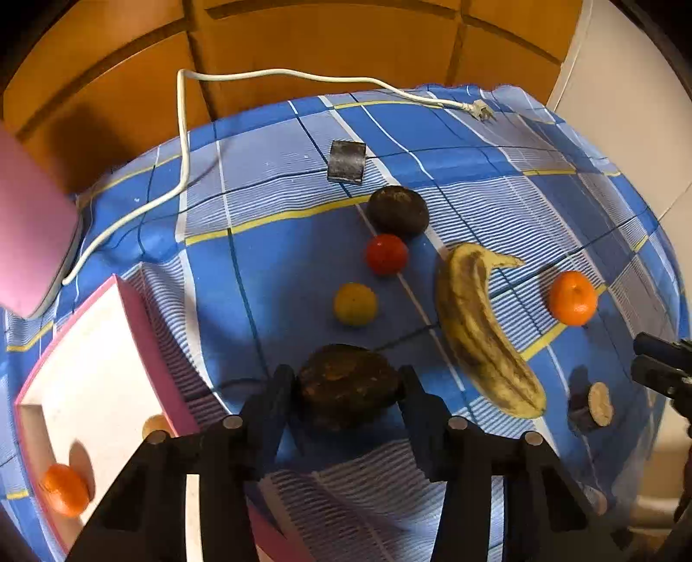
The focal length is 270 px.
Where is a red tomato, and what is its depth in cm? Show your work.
Position in the image: (386, 254)
Endpoints: (385, 234), (388, 277)
Span in pixels = √((388 − 385)² + (277 − 234)²) = 43 px
Real span ≈ 2.5 cm
Distance = focal length × real span / span in pixels = 270 × 2.5 / 43 = 15.7 cm
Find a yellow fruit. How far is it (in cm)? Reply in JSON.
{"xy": [354, 304], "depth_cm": 13.6}
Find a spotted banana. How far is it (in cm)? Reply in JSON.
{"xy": [480, 328], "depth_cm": 12.4}
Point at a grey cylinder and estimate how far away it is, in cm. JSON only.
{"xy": [346, 161], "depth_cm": 17.6}
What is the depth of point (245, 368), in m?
0.124
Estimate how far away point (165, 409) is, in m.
0.093
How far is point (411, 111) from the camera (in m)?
0.265
